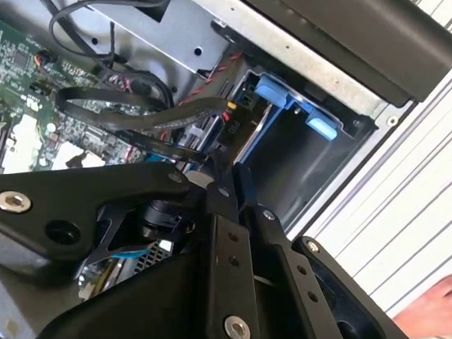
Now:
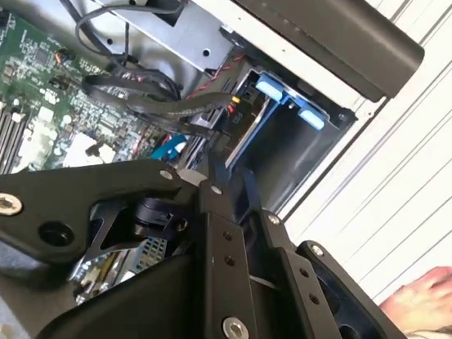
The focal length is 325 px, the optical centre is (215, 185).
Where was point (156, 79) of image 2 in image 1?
[147, 82]
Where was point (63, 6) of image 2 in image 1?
[41, 2]
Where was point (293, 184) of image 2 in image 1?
[300, 201]
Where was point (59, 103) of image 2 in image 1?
[42, 110]
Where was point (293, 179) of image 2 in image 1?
[300, 194]
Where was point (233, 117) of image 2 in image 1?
[229, 126]
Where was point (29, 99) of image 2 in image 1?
[10, 106]
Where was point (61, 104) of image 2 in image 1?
[44, 110]
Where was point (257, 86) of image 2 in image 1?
[257, 90]
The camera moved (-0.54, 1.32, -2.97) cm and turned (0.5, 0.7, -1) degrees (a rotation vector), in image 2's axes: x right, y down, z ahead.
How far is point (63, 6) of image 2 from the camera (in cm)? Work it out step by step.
Same point in image 1: (41, 2)
Lens distortion: small
Without the rotation = (41, 2) rotated by (-0.5, -0.7, 1) degrees = (40, 1)
Shift in x = 40 - 63 = -23 px
Pixels from centre = 40 - 215 = -175 px
Depth = (focal length · move right - pixels from centre · move ahead) / shift = (325 · (-0.54) - (-175) · (-2.97)) / (-23) = (-175.5 - 519.75) / (-23) = -695.25 / (-23) = 30.2 cm
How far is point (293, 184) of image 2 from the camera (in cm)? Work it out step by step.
Same point in image 1: (300, 201)
Lens distortion: small
Without the rotation = (300, 201) rotated by (-0.5, -0.7, 1) degrees = (295, 205)
Shift in y = 205 - 184 = 21 px
Pixels from centre = 205 - 185 = 20 px
Depth = (focal length · move down - pixels from centre · move ahead) / shift = (325 · 1.32 - 20 · (-2.97)) / 21 = (429 - (-59.4)) / 21 = 488.4 / 21 = 23.3 cm
